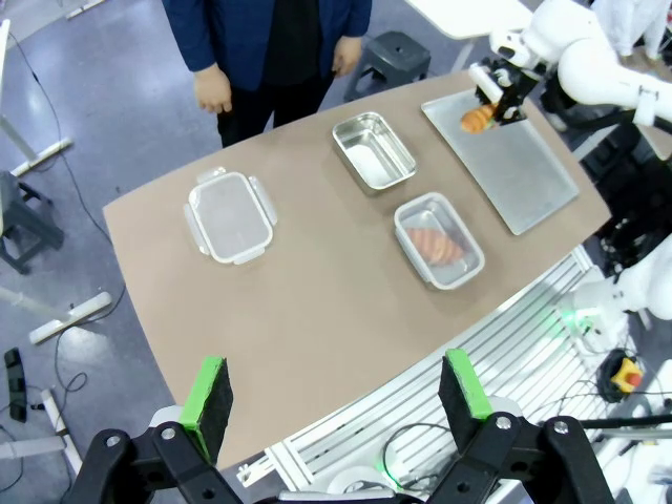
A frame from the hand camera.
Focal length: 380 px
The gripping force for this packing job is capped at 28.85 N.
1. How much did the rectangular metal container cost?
The photo can't tell us what the metal container cost.
2. Estimate depth: the bread @ [477, 118]. [centimetres] Leave out the unit.
70
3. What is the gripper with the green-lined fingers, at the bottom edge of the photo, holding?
Nothing
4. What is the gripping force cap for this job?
The gripping force is capped at 28.85 N.
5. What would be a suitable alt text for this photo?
A robot workspace with food containers, a metal tray and pastries on a tan table, with a person standing beside it.
